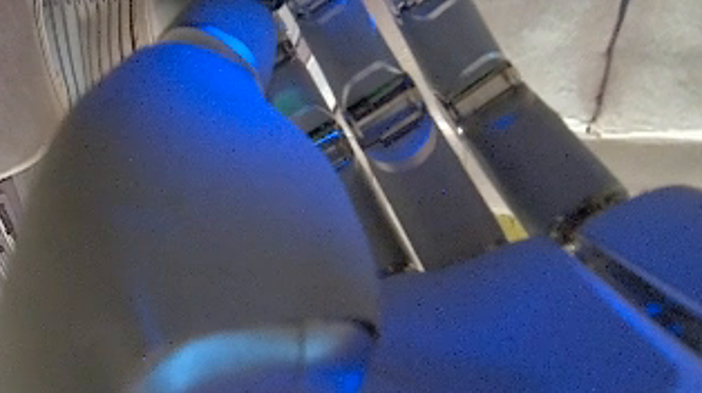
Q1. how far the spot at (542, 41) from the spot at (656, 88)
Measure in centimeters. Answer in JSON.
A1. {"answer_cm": 8.2}

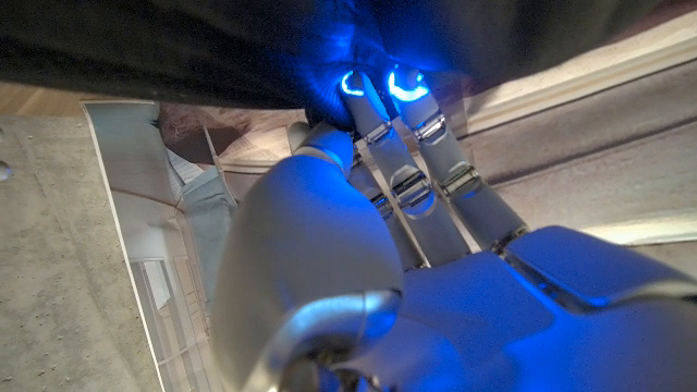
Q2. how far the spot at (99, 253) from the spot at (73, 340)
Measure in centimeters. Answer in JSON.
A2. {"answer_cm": 18.2}

